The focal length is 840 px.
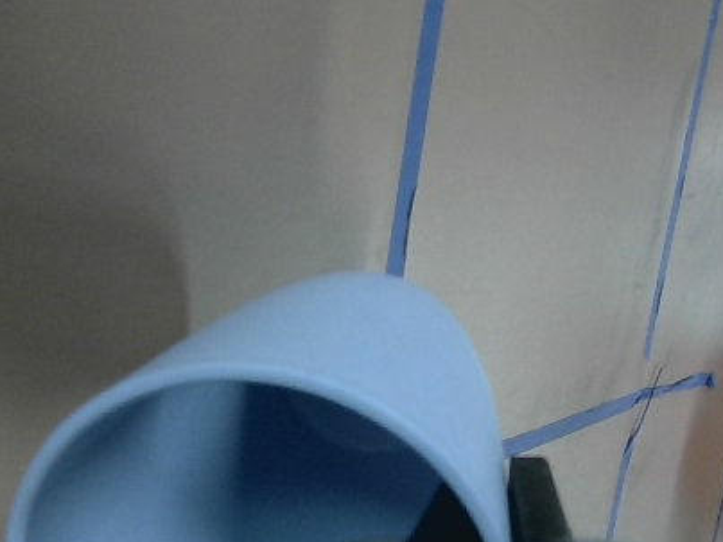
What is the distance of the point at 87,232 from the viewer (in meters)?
0.199

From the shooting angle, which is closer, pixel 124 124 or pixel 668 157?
pixel 124 124

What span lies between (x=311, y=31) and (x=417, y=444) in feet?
0.457

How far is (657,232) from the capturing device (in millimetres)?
445

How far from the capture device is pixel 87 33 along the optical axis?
0.189 meters

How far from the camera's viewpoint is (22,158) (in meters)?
0.185

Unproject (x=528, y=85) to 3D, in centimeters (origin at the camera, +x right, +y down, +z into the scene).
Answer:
(6.4, -7.1, 32.0)

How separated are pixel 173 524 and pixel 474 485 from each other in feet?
0.277

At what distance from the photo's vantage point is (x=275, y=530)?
0.208m

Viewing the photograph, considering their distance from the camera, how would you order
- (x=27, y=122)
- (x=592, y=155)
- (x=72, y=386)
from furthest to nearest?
(x=592, y=155) > (x=72, y=386) > (x=27, y=122)

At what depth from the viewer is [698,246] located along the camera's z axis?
0.497m

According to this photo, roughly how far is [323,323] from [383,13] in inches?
4.96

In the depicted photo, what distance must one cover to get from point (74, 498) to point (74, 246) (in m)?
0.061

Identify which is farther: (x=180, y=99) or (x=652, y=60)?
(x=652, y=60)

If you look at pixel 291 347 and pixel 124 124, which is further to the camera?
pixel 124 124

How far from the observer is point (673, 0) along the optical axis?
39.8 cm

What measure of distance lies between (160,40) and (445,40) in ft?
0.355

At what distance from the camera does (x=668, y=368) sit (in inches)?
19.90

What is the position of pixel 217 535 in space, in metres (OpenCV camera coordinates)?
(-0.033, 0.061, 0.195)

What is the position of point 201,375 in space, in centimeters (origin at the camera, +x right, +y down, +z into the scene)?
(-2.5, 1.6, 13.3)

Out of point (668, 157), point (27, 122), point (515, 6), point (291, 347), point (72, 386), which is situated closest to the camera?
point (291, 347)

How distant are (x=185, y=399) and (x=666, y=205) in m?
0.328

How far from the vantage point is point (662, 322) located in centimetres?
48.0
